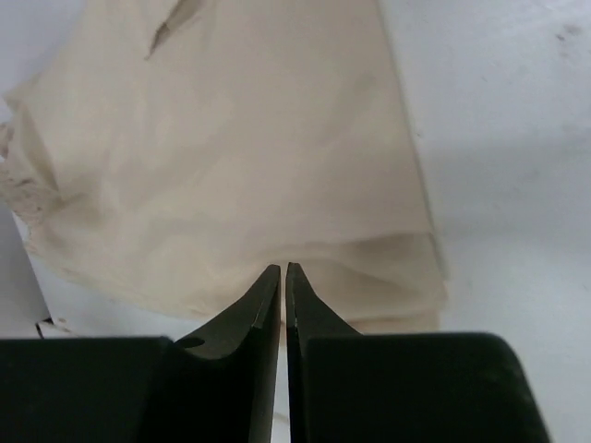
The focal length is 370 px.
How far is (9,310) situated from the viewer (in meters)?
0.640

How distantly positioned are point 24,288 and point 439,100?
30.03 inches

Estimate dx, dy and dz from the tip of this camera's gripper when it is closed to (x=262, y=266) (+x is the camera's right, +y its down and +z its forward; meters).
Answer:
(-0.020, 0.012, 0.120)

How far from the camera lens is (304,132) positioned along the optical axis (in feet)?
0.716

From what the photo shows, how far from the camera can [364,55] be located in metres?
0.192

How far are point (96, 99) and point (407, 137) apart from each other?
0.281 meters

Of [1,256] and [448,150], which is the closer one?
[448,150]

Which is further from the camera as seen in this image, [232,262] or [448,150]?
[232,262]

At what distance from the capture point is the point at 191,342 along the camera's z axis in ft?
0.246

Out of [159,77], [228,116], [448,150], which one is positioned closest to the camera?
[448,150]

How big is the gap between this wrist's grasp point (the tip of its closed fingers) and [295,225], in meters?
0.094

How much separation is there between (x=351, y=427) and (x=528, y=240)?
185mm

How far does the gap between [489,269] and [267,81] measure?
0.544 feet

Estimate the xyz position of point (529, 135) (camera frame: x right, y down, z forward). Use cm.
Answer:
(10.6, -4.1, 16.5)

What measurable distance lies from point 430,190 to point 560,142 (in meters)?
0.060

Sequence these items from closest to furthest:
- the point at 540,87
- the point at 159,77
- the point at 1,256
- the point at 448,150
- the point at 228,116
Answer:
the point at 540,87 < the point at 448,150 < the point at 228,116 < the point at 159,77 < the point at 1,256

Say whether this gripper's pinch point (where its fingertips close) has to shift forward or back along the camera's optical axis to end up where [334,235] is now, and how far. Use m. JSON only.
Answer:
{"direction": "forward", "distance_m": 0.080}

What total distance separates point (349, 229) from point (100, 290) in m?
0.343

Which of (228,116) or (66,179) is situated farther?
(66,179)

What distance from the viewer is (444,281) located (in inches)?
8.13

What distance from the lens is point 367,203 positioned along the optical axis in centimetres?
21.2

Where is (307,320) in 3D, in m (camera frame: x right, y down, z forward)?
(0.002, 0.023, 0.087)

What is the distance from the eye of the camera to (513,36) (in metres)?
0.157

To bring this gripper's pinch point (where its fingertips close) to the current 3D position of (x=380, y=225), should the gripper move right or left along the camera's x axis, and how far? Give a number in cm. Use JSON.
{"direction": "right", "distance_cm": 5.4}

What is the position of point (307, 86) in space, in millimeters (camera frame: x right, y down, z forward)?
(6, -79, 208)

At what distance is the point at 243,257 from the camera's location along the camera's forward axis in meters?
0.278

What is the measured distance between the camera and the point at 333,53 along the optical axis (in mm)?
196
